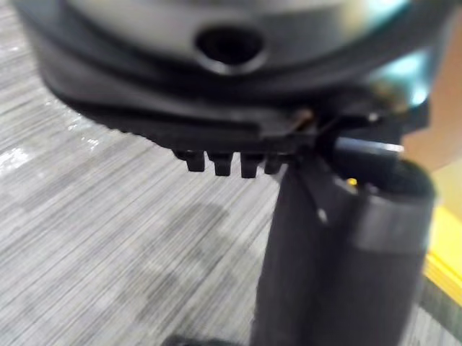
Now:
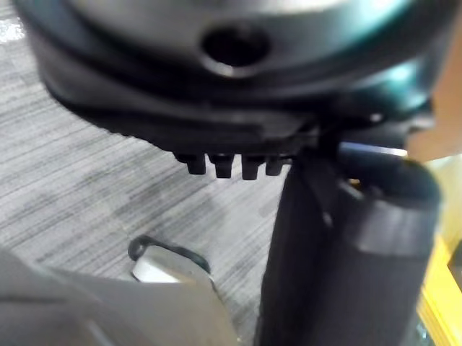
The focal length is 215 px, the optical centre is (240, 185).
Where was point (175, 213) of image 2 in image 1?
[210, 289]
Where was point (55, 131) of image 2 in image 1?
[84, 242]
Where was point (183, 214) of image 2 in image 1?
[218, 288]
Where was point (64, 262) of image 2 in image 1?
out of view
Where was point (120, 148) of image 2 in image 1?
[144, 239]
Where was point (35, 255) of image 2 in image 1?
out of view
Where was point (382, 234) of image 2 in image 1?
moved
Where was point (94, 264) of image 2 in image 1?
out of view
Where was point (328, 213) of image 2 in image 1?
on the gripper
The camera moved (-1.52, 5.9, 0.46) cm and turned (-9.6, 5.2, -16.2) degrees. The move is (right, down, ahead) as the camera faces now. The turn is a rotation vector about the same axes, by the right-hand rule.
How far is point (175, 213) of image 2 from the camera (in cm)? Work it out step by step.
Same point in image 1: (210, 289)
Lens distortion: small
Corrected for the turn = (210, 289) rotated by (9.6, -5.2, 16.2) degrees = (170, 235)
Shift in y = 235 - 213 = 22 px
Pixels from centre = 235 - 185 = 50 px
Depth = (focal length × move down - pixels from centre × move ahead) / shift = (215 × 5.9 - 50 × 0.46) / 22 = (1268.5 - 23) / 22 = 1245.5 / 22 = 56.6 cm
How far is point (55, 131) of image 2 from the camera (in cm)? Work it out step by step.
Same point in image 1: (84, 242)
Lens distortion: small
Corrected for the turn = (84, 242) rotated by (9.6, -5.2, 16.2) degrees = (49, 157)
Shift in y = 157 - 131 = 26 px
Pixels from centre = 157 - 185 = -28 px
Depth = (focal length × move down - pixels from centre × move ahead) / shift = (215 × 5.9 - (-28) × 0.46) / 26 = (1268.5 - (-12.88)) / 26 = 1281.38 / 26 = 49.3 cm
